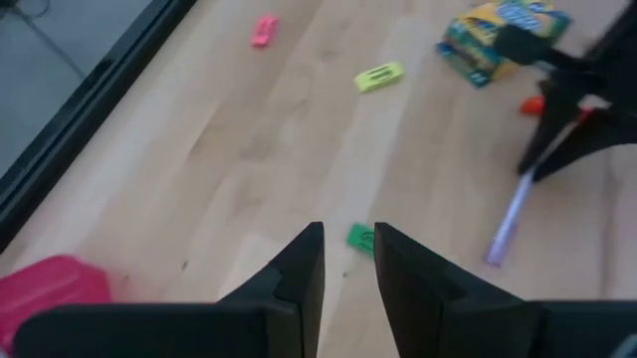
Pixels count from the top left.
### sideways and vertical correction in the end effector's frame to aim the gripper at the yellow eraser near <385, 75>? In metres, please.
Move 0.058 m to the right and 0.046 m up.

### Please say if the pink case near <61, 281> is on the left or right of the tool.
Left, I think.

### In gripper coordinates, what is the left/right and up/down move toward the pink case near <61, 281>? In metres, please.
To center the pink case near <61, 281> on the tool axis, the gripper moves 0.225 m to the left and 0.112 m down.

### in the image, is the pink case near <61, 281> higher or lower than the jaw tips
The pink case near <61, 281> is lower in the image.

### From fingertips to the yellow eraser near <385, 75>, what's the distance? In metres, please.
Around 0.273 m to the yellow eraser near <385, 75>.

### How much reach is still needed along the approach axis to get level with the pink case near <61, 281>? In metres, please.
That'd be 0.122 m.

